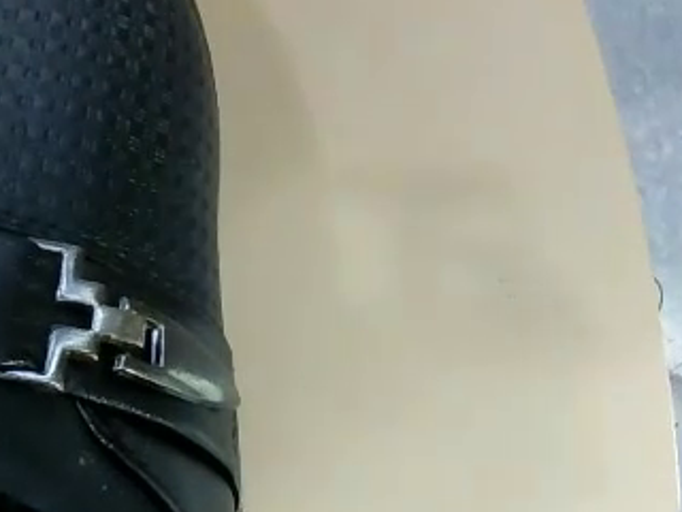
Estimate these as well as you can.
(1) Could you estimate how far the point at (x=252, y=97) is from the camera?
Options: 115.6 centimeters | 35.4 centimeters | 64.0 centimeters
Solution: 35.4 centimeters
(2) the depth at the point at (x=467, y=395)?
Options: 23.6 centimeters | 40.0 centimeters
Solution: 40.0 centimeters
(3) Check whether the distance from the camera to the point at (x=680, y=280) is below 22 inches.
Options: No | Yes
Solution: No
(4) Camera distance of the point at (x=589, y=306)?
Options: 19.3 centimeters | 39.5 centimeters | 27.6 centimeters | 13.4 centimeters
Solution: 39.5 centimeters
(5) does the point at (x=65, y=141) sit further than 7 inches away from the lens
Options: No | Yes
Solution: No
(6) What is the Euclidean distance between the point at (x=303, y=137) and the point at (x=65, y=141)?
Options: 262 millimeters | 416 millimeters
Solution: 262 millimeters
